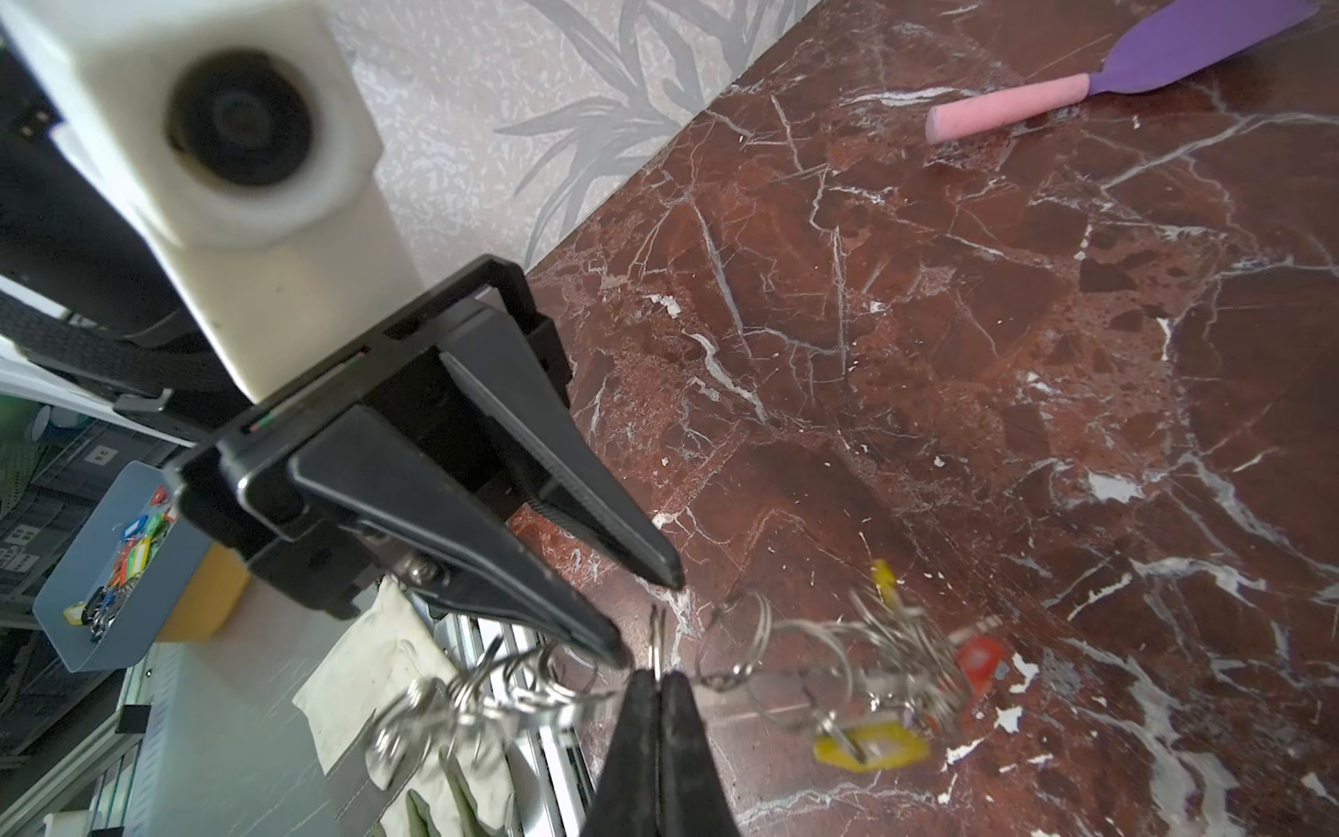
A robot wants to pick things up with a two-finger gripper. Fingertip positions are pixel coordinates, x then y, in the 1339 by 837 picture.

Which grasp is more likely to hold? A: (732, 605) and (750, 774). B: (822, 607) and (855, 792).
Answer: B

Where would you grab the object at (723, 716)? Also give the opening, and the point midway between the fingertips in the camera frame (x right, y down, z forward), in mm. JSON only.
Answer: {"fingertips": [[819, 603], [839, 796]], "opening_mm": 87, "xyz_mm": [97, 139, 260]}

